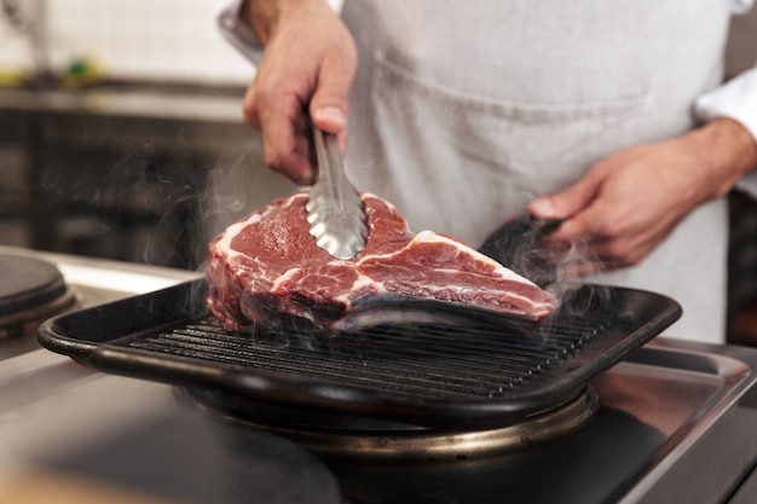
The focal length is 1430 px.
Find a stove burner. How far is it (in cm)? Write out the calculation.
Position in the image: (396, 434)
Edge pixels: (181, 398), (584, 423)
Size in the image = √((584 - 181)² + (423 - 398)²) = 404 px
Physical size ≈ 21.4 cm
Depth = focal length · physical size / size in the image = 1430 · 21.4 / 404 = 75.7 cm
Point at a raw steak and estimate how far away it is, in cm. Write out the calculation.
Position in the image: (334, 288)
Edge pixels: (208, 266), (554, 300)
Size in the image = √((554 - 208)² + (300 - 266)²) = 348 px
Physical size ≈ 21.1 cm
Depth = focal length · physical size / size in the image = 1430 · 21.1 / 348 = 86.7 cm
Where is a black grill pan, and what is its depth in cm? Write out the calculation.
Position in the image: (368, 358)
Edge pixels: (39, 339), (663, 329)
Size in the image = √((663 - 39)² + (339 - 329)²) = 624 px
Physical size ≈ 35.1 cm
Depth = focal length · physical size / size in the image = 1430 · 35.1 / 624 = 80.4 cm
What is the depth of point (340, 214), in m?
0.926
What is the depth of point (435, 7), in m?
1.194
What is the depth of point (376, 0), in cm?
123.0
